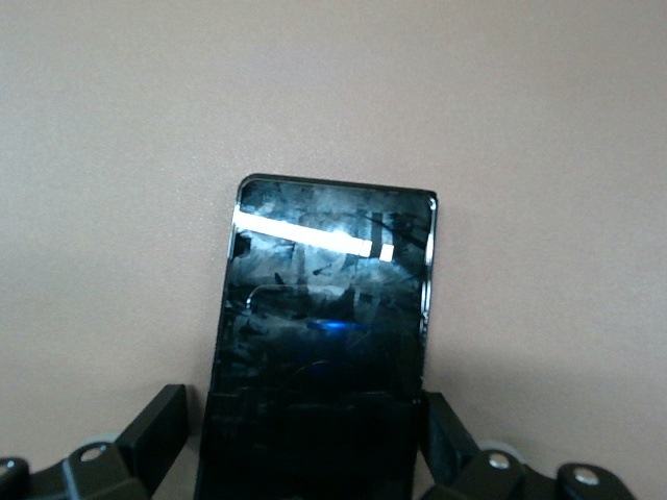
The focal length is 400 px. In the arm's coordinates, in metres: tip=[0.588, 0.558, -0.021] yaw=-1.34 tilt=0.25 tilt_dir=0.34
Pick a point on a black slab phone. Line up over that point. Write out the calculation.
Black slab phone: pixel (322, 333)
Where the gripper would land: (309, 398)
Error right in the picture ≈ 0.006 m
Error up in the picture ≈ 0.027 m
Picture right, in the arm's axes = (cos(yaw), sin(yaw)) = (cos(-1.34), sin(-1.34)) = (0.229, -0.973)
Picture up, in the arm's axes = (-sin(yaw), cos(yaw)) = (0.973, 0.229)
Move = error right · picture right + error up · picture up = 0.006 · (0.229, -0.973) + 0.027 · (0.973, 0.229) = (0.028, 0.000) m
Goal = tip + move = (0.588, 0.558) + (0.028, 0.000) = (0.616, 0.558) m
Distance to move = √(0.028² + 0.000²) = 0.028 m
Lined up already (within 0.02 m)? 0.028 ≥ 0.02, so no
